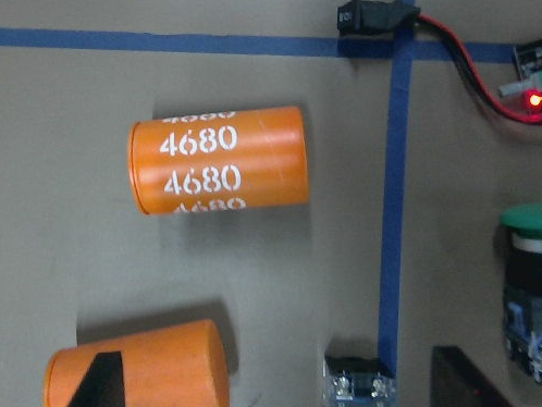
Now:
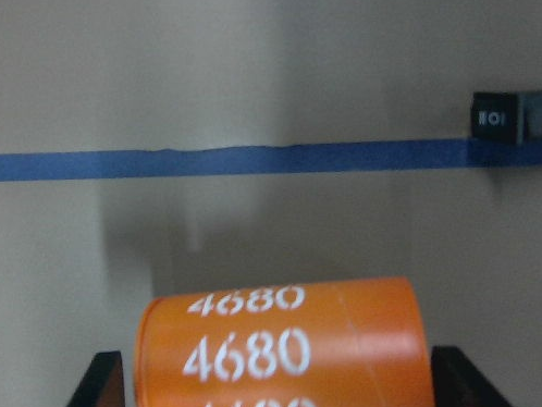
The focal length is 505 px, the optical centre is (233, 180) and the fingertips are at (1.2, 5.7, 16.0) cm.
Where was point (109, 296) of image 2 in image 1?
[106, 127]
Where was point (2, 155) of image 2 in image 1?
[36, 29]
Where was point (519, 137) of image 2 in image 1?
[357, 25]
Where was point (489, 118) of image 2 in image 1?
[344, 16]
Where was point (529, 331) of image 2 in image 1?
[373, 167]
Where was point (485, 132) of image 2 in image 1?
[342, 27]
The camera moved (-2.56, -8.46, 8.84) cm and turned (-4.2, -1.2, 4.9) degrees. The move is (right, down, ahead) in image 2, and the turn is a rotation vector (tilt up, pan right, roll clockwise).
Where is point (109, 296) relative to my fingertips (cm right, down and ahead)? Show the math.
In image 1: (106, 127)
Lens distortion: small
With the camera's turn undone = (106, 127) rotated by (4.2, 1.2, -4.9) degrees = (110, 100)
Shift in y = 100 - 296 = -196 px
Pixels from centre = 100 - 180 = -80 px
Depth = (focal length × move down - pixels from centre × move ahead) / shift = (505 × (-8.46) - (-80) × 8.84) / (-196) = (-4272.3 - (-707.2)) / (-196) = -3565.1 / (-196) = 18.2 cm
Right of the camera = (x - centre x) × depth / focal length = (109 - 233) × 18.2 / 505 = -4.5 cm
Down from the camera = (y - centre y) × depth / focal length = (296 - 180) × 18.2 / 505 = 4.2 cm
Offset = (right, down, depth) - fingertips = (-4.5, 4.2, 18.2) - (1.2, 5.7, 16.0) = (-5.7, -1.5, 2.2) cm
Between the fingers? no
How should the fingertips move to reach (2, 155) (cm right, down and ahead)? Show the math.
In image 1: (36, 29)
Lens distortion: small
With the camera's turn undone = (36, 29) rotated by (4.2, 1.2, -4.9) degrees = (30, 7)
Shift in y = 7 - 155 = -148 px
Pixels from centre = 7 - 180 = -173 px
Depth = (focal length × move down - pixels from centre × move ahead) / shift = (505 × (-8.46) - (-173) × 8.84) / (-148) = (-4272.3 - (-1529.32)) / (-148) = -2742.98 / (-148) = 18.5 cm
Right of the camera = (x - centre x) × depth / focal length = (2 - 233) × 18.5 / 505 = -8.5 cm
Down from the camera = (y - centre y) × depth / focal length = (155 - 180) × 18.5 / 505 = -0.9 cm
Offset = (right, down, depth) - fingertips = (-8.5, -0.9, 18.5) - (1.2, 5.7, 16.0) = (-9.7, -6.6, 2.5) cm
Between the fingers? no
